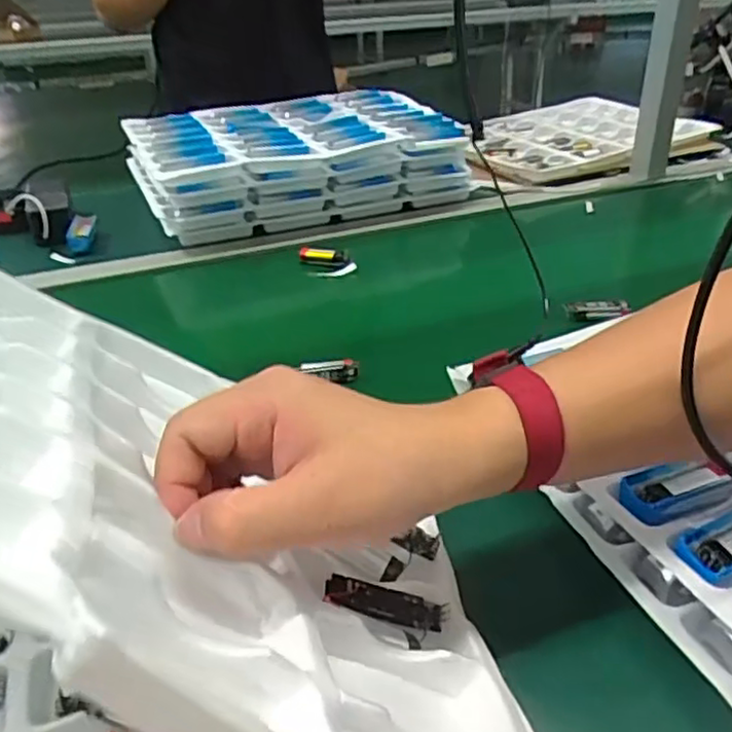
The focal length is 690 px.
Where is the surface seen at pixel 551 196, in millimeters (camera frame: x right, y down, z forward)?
(287, -261, 1068)

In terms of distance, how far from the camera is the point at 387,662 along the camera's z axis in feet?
1.033

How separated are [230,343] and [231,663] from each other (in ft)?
2.470

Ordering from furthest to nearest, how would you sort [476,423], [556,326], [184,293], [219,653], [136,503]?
[184,293], [556,326], [476,423], [136,503], [219,653]

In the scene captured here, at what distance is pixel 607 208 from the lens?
104.3 centimetres

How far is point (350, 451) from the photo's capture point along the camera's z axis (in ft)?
0.893

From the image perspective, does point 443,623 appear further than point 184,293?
No

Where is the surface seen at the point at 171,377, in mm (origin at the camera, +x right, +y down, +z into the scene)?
(-125, 8, 444)

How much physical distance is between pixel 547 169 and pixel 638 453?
86.5 centimetres

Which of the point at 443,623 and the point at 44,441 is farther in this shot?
the point at 443,623

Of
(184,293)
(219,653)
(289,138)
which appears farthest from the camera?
(289,138)

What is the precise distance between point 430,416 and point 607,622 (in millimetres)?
194

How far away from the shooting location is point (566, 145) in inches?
47.02

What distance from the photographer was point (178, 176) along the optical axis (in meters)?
0.876

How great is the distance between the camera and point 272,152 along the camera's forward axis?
3.015 ft

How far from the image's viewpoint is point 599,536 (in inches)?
16.78

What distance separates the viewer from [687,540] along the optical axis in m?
0.382

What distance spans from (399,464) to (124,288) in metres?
0.685

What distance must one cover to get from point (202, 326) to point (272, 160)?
0.786ft

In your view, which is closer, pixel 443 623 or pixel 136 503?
pixel 136 503

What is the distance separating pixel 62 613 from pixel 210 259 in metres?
0.753

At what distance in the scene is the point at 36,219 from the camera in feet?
3.007

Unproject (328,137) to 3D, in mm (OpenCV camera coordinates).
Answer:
(-53, -322, 972)
